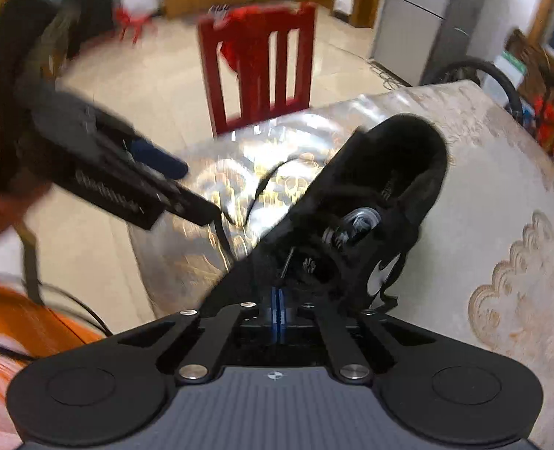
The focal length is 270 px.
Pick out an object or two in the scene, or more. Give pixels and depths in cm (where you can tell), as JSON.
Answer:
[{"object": "red chair", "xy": [257, 69], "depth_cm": 70.2}, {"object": "loose lace", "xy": [261, 183]}, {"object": "thin lace strand", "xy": [287, 264]}, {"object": "sneaker", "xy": [386, 191]}]

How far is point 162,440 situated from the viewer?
33mm

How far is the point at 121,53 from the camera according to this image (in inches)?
82.08

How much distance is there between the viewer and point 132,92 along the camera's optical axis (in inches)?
65.36

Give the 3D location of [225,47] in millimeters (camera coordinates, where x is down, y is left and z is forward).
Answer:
(-491, 143, 637)

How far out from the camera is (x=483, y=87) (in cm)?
122.9

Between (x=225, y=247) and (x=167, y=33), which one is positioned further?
(x=167, y=33)

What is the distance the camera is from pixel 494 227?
288 mm

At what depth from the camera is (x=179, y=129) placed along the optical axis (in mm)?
1433

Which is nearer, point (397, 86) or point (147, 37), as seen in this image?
point (397, 86)

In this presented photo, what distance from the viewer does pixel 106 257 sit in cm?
103.4

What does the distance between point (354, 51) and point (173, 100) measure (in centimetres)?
164.3

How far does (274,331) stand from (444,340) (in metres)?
0.057

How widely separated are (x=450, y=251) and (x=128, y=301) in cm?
107.3

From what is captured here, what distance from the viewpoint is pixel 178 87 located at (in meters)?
1.666

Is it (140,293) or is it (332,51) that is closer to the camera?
(140,293)

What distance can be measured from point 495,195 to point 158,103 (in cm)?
183.1

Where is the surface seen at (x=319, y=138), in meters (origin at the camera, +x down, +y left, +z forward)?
(-0.114, -0.056, 0.346)
